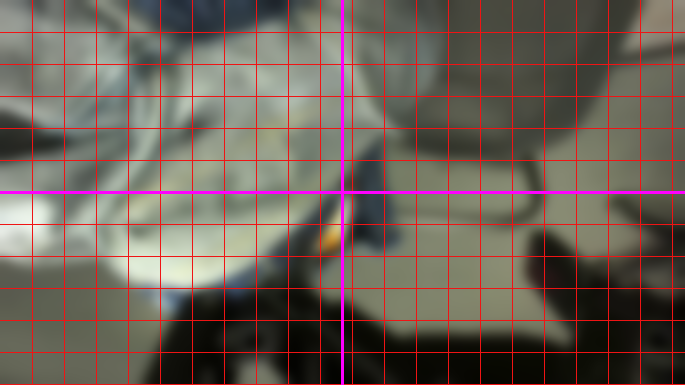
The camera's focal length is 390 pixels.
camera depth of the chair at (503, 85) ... 81.4 centimetres
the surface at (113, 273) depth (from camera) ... 216.8 centimetres
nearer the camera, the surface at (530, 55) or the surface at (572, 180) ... the surface at (530, 55)
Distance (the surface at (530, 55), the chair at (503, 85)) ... 7.4 centimetres
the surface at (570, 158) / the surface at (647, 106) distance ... 25.1 centimetres
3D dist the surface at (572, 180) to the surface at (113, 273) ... 227.6 centimetres
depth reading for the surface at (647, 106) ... 117.7 centimetres
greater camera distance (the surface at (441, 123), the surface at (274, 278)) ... the surface at (441, 123)
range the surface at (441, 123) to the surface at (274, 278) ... 73.4 centimetres
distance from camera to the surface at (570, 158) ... 133.0 centimetres
